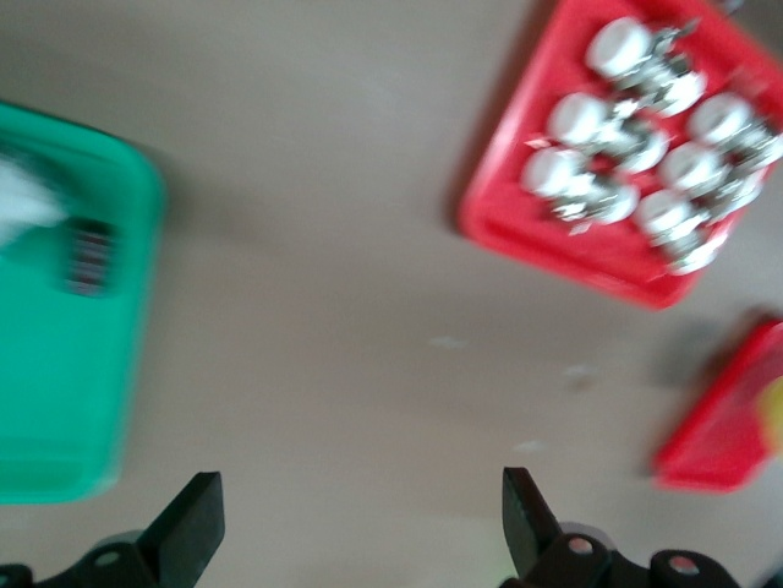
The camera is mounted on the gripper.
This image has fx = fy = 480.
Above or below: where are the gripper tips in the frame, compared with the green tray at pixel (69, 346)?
below

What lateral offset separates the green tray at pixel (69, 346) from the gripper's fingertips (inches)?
10.3 inches left

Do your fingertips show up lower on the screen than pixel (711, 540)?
no

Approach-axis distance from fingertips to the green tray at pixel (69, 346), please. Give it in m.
0.229 meters

